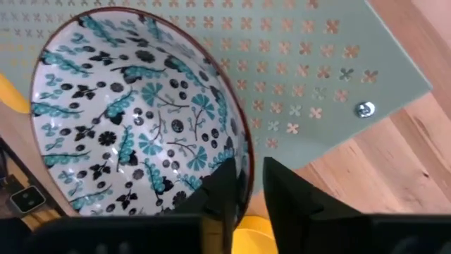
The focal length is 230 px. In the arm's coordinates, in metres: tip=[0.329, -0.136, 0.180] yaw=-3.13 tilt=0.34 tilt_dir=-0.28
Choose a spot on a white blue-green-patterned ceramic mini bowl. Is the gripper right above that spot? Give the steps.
White blue-green-patterned ceramic mini bowl: pixel (139, 125)
Spot straight below the gripper: (251, 166)
Error right in the picture ≈ -0.091 m
Error up in the picture ≈ 0.004 m
Picture right, in the arm's axes = (cos(yaw), sin(yaw)) = (cos(-3.13), sin(-3.13)) = (-1.000, -0.012)
Picture up, in the arm's axes = (-sin(yaw), cos(yaw)) = (0.012, -1.000)
Move = error right * picture right + error up * picture up = -0.091 * (-1.000, -0.012) + 0.004 * (0.012, -1.000) = (0.091, -0.003) m
Target = tip + move = (0.329, -0.136) + (0.091, -0.003) = (0.420, -0.139) m
Distance to move = sqrt(0.091^2 + (-0.003)^2) = 0.091 m
Lined up (within 0.02 m)? 0.091 >= 0.02, so no
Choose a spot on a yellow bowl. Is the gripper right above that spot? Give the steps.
Yellow bowl: pixel (254, 240)
Spot straight below the gripper: (251, 166)
Error right in the picture ≈ -0.036 m
Error up in the picture ≈ -0.216 m
Picture right, in the arm's axes = (cos(yaw), sin(yaw)) = (cos(-3.13), sin(-3.13)) = (-1.000, -0.012)
Picture up, in the arm's axes = (-sin(yaw), cos(yaw)) = (0.012, -1.000)
Move = error right * picture right + error up * picture up = -0.036 * (-1.000, -0.012) + (-0.216) * (0.012, -1.000) = (0.033, 0.216) m
Target = tip + move = (0.329, -0.136) + (0.033, 0.216) = (0.362, 0.080) m
Distance to move = sqrt(0.033^2 + 0.216^2) = 0.219 m
Lined up (within 0.02 m)? 0.219 >= 0.02, so no
